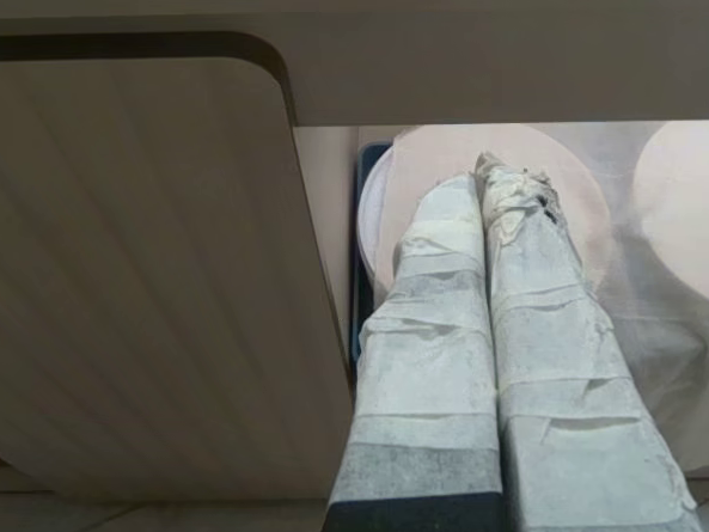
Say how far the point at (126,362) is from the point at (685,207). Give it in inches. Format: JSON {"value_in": 20.7}
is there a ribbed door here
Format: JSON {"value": true}
